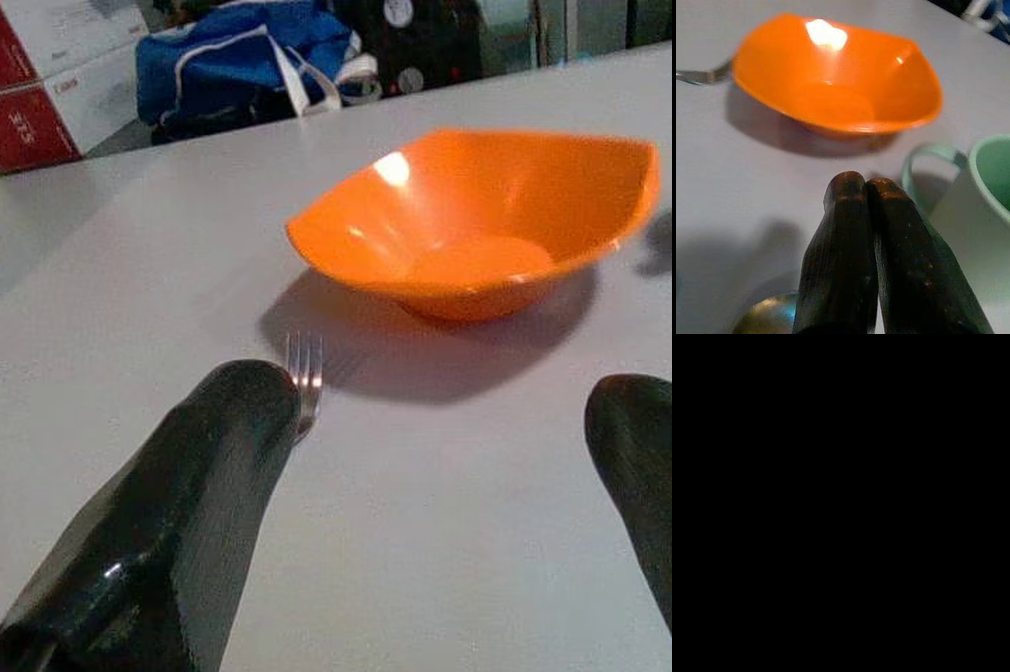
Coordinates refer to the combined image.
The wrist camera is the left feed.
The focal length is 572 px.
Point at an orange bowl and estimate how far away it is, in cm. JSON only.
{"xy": [482, 217], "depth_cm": 38.0}
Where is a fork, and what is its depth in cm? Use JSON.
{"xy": [305, 369], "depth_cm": 29.7}
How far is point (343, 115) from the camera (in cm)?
72.3
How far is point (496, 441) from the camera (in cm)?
25.2
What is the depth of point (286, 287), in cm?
39.1
